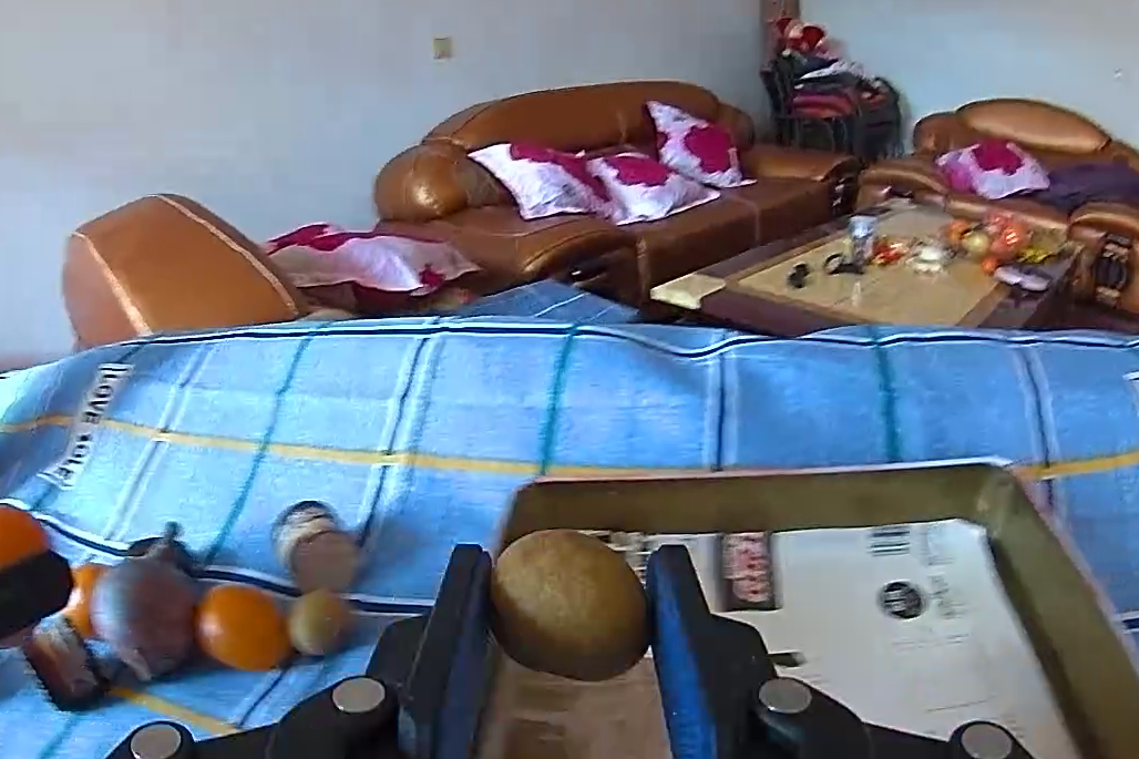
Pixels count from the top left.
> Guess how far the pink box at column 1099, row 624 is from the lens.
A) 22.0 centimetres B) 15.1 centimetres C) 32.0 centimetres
B
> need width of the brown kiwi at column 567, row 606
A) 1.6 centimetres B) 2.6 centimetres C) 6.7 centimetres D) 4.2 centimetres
B
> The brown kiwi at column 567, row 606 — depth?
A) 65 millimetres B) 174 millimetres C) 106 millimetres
C
